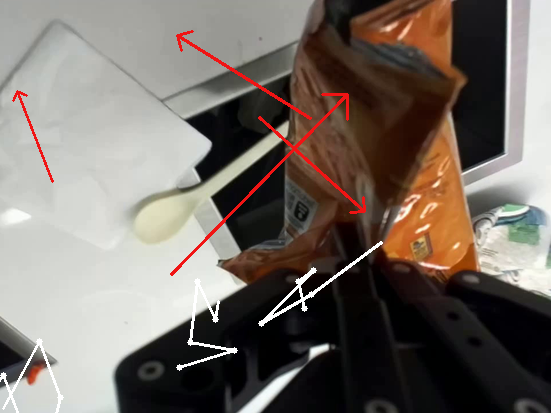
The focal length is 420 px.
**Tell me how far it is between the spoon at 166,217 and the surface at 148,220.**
1.4 cm.

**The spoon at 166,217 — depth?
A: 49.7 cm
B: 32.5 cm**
B

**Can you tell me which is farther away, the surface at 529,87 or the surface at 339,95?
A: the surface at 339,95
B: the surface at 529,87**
B

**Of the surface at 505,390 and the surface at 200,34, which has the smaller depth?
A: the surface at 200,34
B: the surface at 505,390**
B

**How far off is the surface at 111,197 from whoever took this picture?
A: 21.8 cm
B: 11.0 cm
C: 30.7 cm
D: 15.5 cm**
C

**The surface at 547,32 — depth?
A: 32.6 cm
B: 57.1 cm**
A

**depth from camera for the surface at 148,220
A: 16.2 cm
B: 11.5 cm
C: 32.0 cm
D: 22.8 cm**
C

